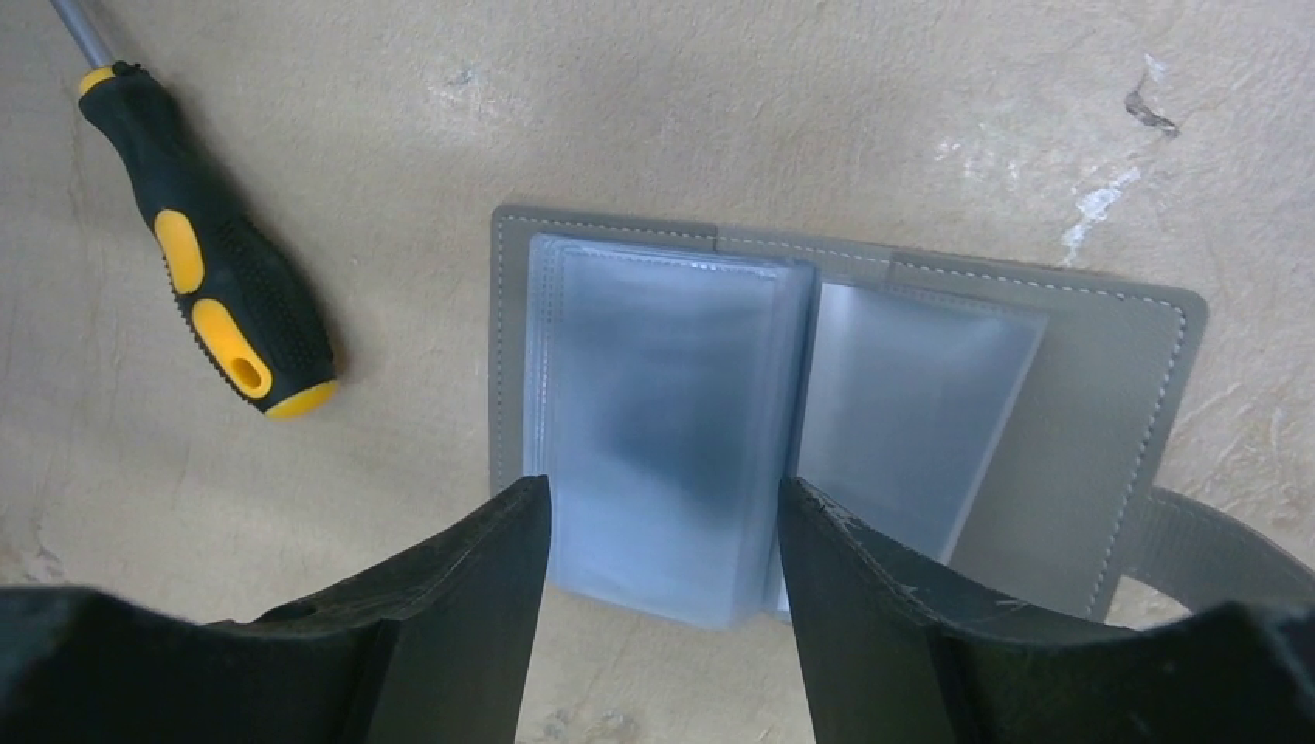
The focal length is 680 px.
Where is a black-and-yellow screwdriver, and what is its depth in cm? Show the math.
Location: (239, 290)
Opposite edges: (86, 74), (315, 406)
Span in the image = √((315 - 86)² + (406 - 74)²) = 403 px
Actual span ≈ 10.3 cm
Depth = focal length × actual span / span in the image = 680 × 10.3 / 403 = 17.4 cm
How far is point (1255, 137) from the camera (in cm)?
13.4
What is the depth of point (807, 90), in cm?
15.1
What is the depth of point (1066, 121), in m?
0.141
